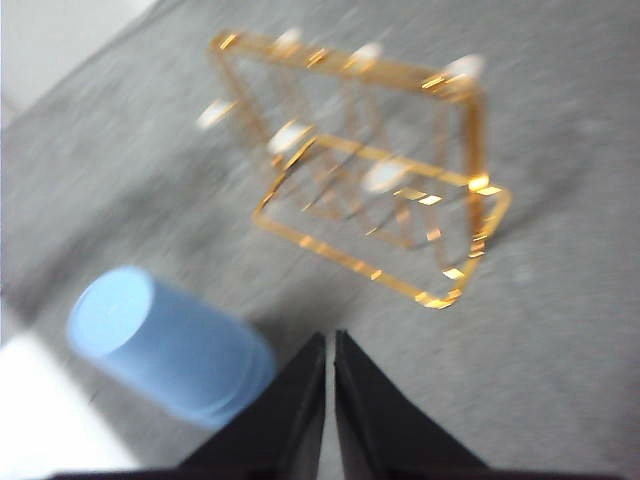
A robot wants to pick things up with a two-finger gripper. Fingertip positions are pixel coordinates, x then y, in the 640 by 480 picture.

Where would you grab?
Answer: [[107, 391], [190, 278]]

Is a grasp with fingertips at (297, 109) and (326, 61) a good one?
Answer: Yes

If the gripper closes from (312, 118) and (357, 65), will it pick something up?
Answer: Yes

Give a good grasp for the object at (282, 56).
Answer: [[322, 104], [343, 77]]

